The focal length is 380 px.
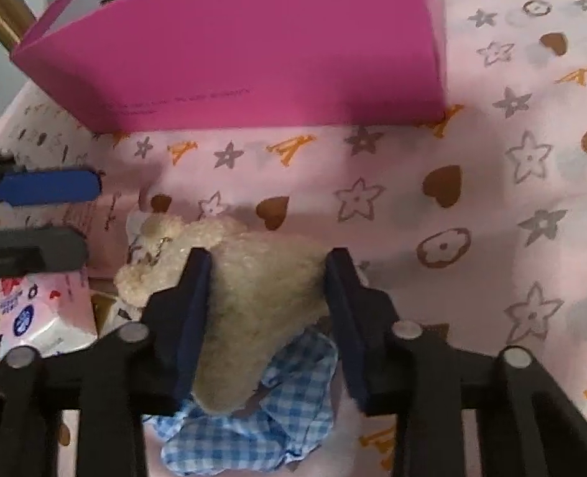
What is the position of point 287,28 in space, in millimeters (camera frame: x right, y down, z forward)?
(-2, -84, 137)

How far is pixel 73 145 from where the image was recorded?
0.297 meters

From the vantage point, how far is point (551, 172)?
133mm

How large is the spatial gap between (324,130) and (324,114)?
11mm

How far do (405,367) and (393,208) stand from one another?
93 millimetres

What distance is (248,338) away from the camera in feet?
0.352

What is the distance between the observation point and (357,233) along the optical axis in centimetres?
16.0

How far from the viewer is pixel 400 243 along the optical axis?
15.0cm

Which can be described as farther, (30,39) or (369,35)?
(30,39)

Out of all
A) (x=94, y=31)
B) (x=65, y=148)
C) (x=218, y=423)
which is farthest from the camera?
(x=65, y=148)

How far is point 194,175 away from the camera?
21.7cm

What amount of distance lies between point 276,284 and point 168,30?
12.8 cm

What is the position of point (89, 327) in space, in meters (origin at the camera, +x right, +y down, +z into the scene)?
(-0.090, 0.044, 0.153)

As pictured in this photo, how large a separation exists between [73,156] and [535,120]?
1.100ft

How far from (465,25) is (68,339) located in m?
0.270

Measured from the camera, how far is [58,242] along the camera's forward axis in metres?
0.119

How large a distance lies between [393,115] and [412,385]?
138 mm

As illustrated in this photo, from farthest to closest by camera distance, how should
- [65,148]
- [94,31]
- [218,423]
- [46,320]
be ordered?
[65,148] → [94,31] → [46,320] → [218,423]

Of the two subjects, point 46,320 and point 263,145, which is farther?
point 263,145

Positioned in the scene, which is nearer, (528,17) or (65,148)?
(528,17)

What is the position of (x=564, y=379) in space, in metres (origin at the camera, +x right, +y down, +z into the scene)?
(0.092, 0.053, 0.101)

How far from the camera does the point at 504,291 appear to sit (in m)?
0.124

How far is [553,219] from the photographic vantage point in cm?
12.5
